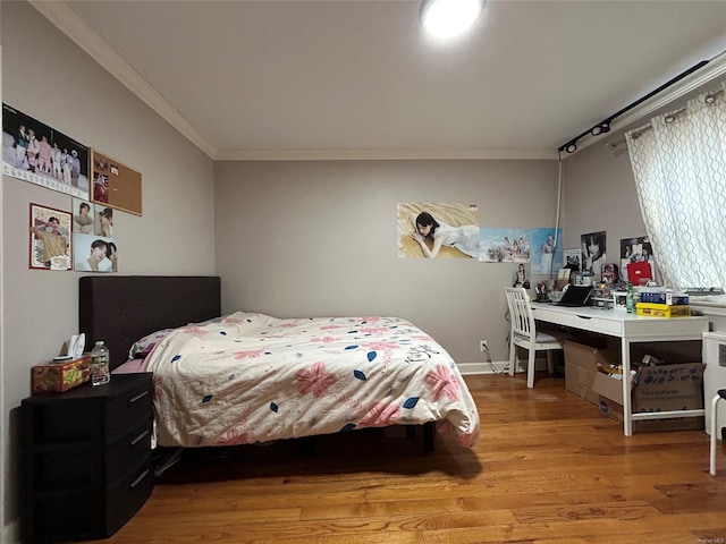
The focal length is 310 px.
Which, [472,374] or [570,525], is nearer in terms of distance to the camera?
[570,525]

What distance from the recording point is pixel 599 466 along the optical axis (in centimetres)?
175

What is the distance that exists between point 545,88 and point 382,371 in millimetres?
2305

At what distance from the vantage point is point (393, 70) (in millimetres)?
2043

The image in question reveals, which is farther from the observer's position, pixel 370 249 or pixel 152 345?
pixel 370 249

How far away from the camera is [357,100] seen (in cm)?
238

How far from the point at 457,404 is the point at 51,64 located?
8.62 feet

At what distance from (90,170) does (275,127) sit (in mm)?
1496

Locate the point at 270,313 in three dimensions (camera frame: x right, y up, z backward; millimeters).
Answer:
(-989, -443, -3363)

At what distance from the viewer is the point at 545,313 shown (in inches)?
116

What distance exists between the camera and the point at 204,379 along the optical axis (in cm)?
166

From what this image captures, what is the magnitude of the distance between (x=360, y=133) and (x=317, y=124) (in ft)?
1.36

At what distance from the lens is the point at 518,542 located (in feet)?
4.16

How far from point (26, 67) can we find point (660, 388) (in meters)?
3.91

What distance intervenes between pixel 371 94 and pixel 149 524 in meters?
2.77

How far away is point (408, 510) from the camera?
1.44 m

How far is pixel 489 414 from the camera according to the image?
95.4 inches

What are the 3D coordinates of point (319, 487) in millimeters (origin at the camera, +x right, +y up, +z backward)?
(-224, -1110, -1615)

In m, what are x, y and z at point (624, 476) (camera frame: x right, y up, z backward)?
(1.38, -1.08, -1.66)

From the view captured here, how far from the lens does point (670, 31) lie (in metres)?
1.76

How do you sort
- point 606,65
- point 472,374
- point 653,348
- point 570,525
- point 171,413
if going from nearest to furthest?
point 570,525 < point 171,413 < point 606,65 < point 653,348 < point 472,374

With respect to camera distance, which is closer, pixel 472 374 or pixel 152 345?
pixel 152 345

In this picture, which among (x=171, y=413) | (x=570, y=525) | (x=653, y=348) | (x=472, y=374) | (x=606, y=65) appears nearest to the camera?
(x=570, y=525)
